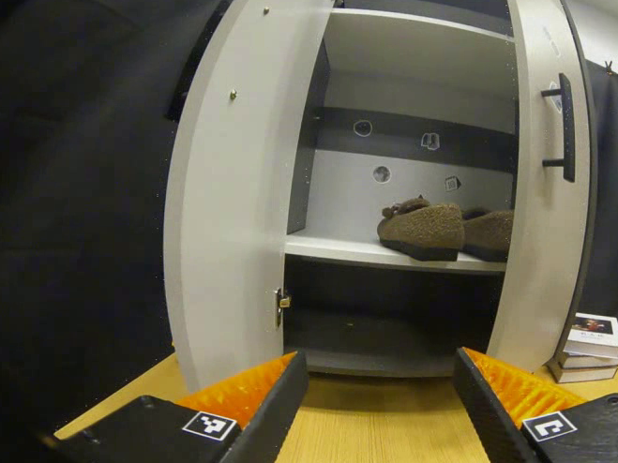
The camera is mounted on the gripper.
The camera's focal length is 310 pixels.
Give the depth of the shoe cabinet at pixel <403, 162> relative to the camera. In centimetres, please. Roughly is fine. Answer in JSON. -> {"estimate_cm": 62}
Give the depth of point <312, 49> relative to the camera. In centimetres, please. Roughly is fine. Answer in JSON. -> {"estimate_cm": 36}
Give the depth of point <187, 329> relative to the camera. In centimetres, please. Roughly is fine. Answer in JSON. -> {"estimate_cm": 18}
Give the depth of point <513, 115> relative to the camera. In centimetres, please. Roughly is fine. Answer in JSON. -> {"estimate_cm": 55}
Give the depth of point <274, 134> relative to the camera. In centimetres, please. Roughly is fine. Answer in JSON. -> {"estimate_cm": 30}
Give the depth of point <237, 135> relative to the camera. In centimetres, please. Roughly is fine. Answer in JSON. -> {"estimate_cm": 22}
